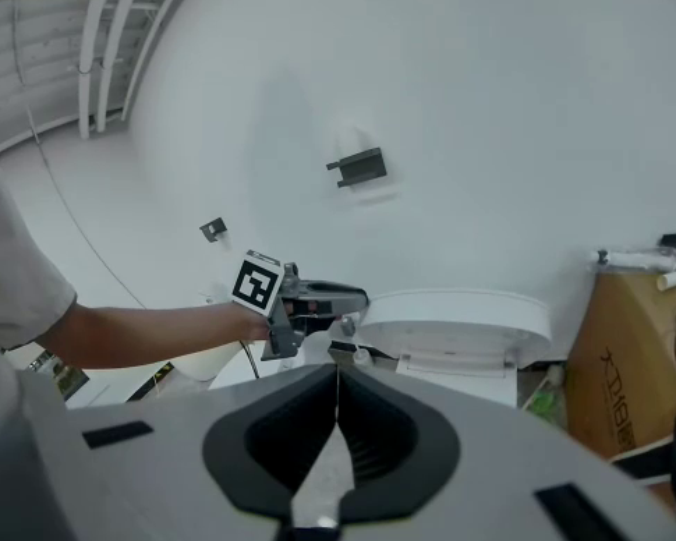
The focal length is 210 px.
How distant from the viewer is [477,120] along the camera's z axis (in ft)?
1.50

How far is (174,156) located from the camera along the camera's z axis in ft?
3.98

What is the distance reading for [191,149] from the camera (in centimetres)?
109.0

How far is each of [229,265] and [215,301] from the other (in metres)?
0.33

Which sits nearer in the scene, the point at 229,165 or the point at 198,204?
the point at 229,165

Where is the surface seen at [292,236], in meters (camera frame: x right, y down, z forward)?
(-0.238, -0.176, 1.062)

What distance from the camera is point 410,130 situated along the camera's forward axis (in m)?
0.56

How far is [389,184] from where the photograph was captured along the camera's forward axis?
27.35 inches

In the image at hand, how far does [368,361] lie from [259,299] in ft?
3.64

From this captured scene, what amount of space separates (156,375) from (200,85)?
8.462ft

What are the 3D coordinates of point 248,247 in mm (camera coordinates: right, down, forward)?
(-583, -148, 1307)

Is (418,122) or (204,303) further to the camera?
(204,303)

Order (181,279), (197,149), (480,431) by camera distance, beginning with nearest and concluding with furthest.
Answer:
(480,431) → (197,149) → (181,279)

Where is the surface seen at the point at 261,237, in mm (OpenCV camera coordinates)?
(-454, -192, 1192)

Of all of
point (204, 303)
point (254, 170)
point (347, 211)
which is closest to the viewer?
point (347, 211)

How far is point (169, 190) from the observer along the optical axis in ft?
4.94

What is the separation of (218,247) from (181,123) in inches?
36.67

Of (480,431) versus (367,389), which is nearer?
(480,431)

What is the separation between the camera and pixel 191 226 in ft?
5.23

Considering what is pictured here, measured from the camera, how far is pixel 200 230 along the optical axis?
1546 millimetres

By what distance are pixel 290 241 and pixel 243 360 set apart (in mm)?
657

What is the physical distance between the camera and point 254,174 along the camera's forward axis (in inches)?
37.91

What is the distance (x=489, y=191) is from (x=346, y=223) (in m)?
0.55
